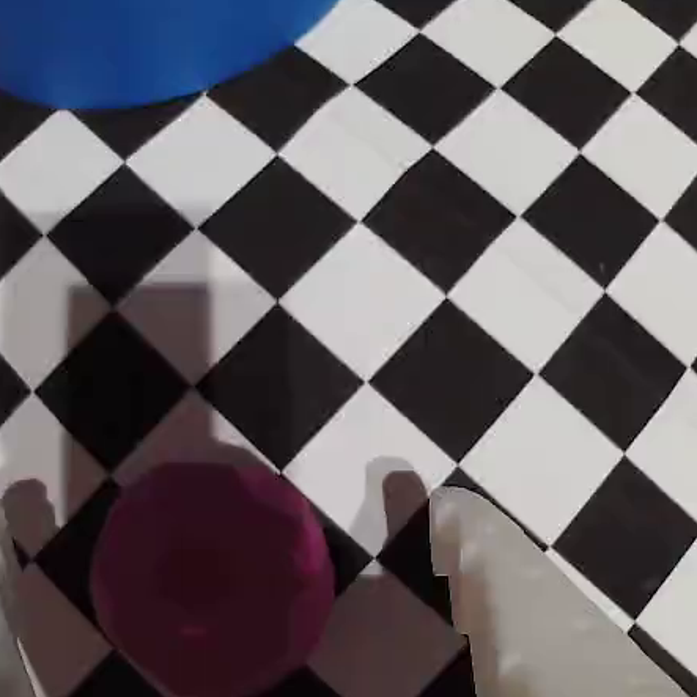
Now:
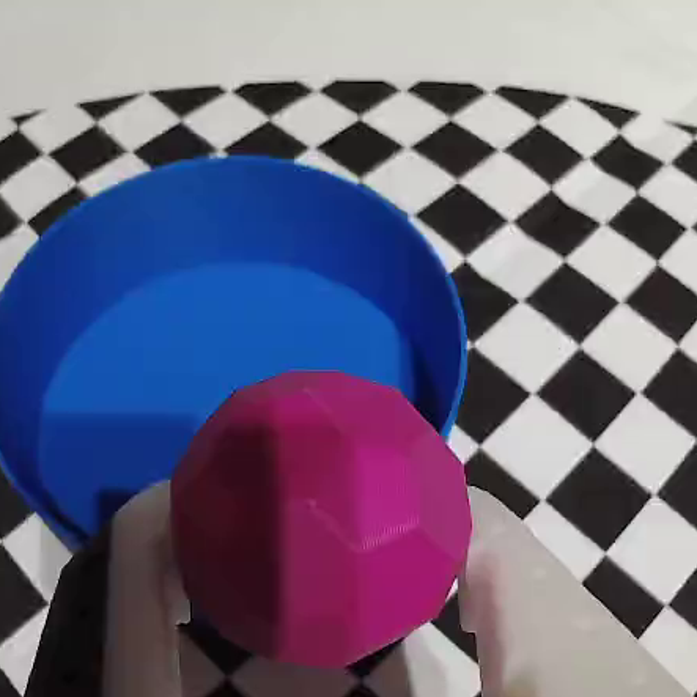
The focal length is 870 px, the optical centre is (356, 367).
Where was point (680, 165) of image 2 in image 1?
out of view
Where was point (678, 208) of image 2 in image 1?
out of view
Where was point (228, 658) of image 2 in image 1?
[126, 141]
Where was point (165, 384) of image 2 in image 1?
out of view
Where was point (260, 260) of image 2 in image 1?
out of view
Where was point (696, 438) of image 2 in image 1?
out of view
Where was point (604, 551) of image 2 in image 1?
[555, 32]
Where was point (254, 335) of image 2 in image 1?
out of view
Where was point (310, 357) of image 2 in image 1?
out of view
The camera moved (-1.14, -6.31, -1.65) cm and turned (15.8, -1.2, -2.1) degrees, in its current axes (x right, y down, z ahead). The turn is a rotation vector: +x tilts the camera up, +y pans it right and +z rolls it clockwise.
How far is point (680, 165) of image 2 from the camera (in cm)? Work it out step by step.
In image 1: out of view, so can't triangulate
Depth by eye ≈ 25.4 cm
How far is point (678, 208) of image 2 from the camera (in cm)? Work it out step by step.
In image 1: out of view, so can't triangulate
Depth by eye ≈ 24.4 cm
